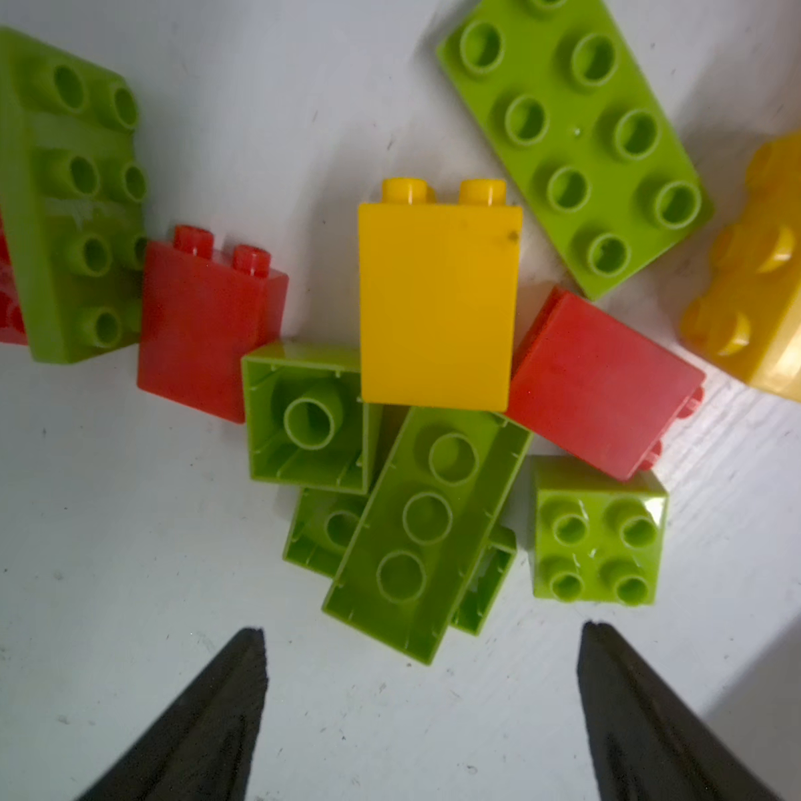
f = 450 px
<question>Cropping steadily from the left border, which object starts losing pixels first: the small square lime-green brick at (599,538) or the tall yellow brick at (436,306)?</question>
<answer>The tall yellow brick.</answer>
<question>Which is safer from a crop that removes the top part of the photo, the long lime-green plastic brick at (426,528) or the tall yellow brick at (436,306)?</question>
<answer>The long lime-green plastic brick.</answer>
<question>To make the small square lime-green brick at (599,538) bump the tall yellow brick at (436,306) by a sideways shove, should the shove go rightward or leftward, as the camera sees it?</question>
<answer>Leftward.</answer>
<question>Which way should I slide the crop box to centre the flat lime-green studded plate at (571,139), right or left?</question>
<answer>Right.</answer>
